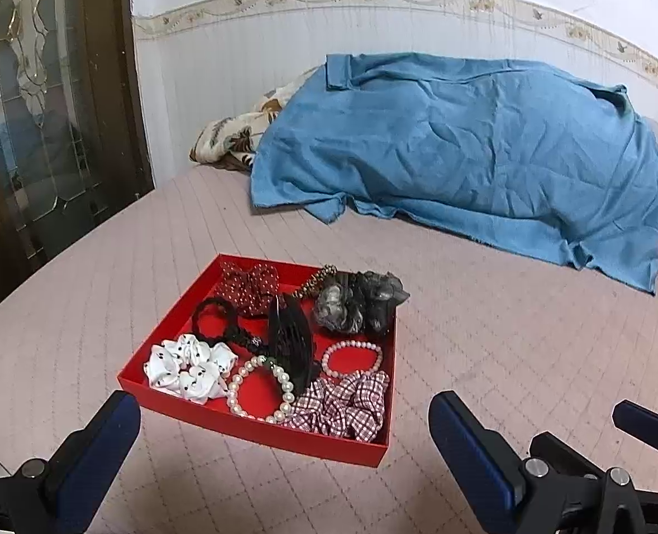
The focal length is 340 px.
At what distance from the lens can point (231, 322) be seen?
13.55 inches

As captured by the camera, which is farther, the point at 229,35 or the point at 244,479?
the point at 229,35

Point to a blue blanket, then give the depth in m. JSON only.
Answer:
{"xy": [468, 144], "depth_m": 0.596}

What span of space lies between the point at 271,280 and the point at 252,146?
451mm

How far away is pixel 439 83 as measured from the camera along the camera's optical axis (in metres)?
0.740

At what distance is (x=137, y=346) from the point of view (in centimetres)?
33.0

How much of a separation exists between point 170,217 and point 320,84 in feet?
1.718

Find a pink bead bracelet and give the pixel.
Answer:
(353, 356)

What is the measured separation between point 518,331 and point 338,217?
0.382 metres

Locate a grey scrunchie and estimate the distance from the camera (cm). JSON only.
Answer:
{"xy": [356, 303], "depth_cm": 35.9}

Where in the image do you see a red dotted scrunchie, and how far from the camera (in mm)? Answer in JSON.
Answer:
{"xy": [247, 283], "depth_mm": 406}

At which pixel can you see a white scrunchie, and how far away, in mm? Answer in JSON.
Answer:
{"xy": [189, 370], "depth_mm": 287}

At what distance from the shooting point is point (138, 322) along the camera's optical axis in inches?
14.38

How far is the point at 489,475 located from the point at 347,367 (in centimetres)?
27.1

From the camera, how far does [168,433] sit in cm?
24.5

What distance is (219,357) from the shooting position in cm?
27.5

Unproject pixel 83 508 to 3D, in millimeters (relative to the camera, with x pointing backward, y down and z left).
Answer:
(-51, 58, 58)

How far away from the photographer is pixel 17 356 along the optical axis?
290 millimetres

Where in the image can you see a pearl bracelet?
(261, 392)

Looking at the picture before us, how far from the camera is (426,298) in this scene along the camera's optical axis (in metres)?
0.446

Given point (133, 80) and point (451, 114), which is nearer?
point (451, 114)

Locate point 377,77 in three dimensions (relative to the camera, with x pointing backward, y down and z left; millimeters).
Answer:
(-802, -499, -141)

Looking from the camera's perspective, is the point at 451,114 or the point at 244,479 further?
the point at 451,114
